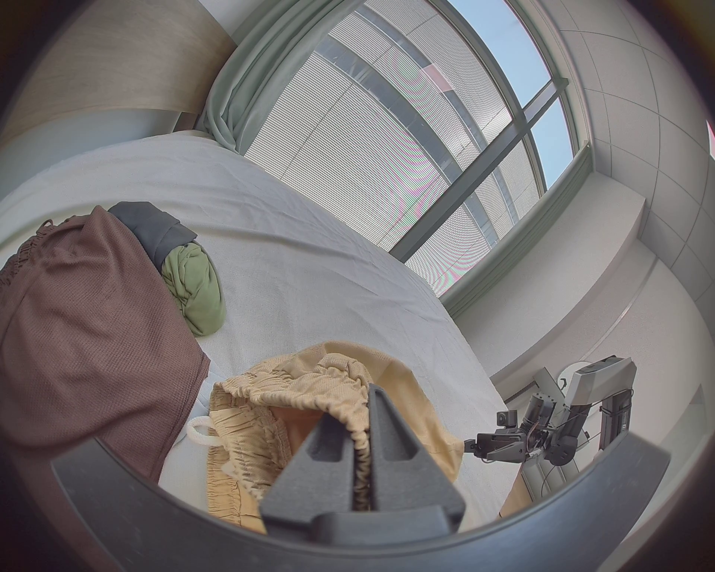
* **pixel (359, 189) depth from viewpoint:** 118.4 centimetres
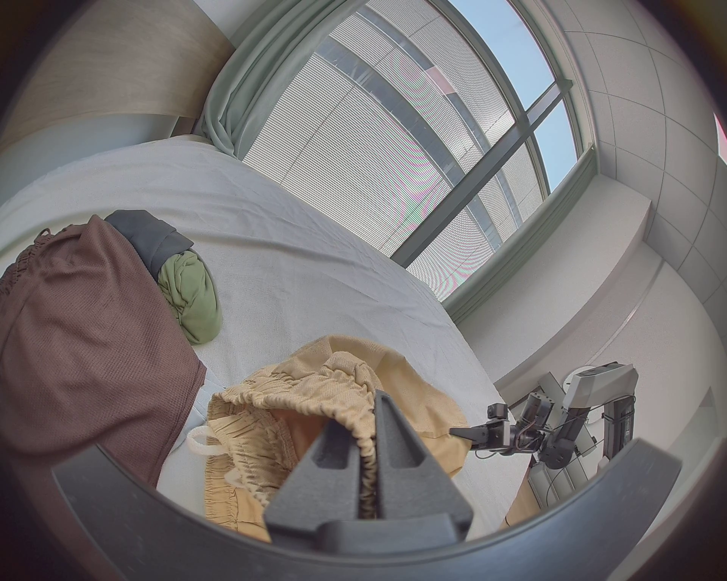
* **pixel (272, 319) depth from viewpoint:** 32.1 centimetres
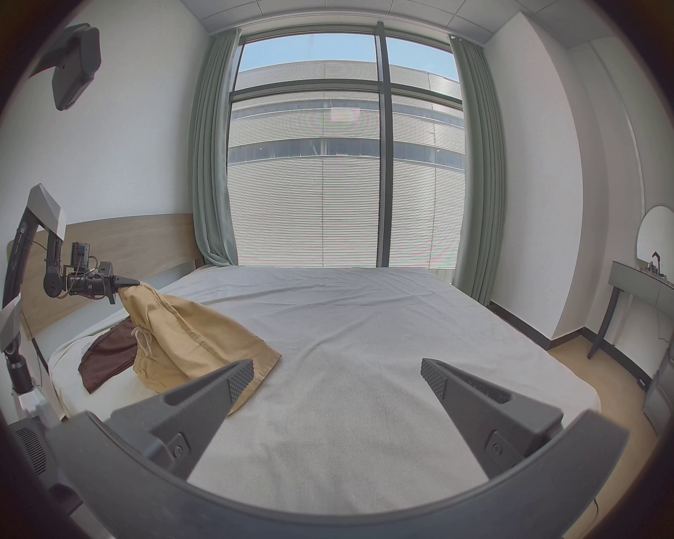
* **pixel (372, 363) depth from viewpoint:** 46.0 centimetres
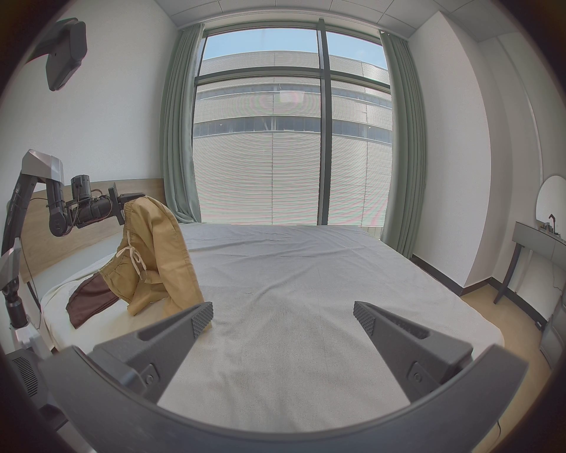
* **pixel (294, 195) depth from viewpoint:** 154.4 centimetres
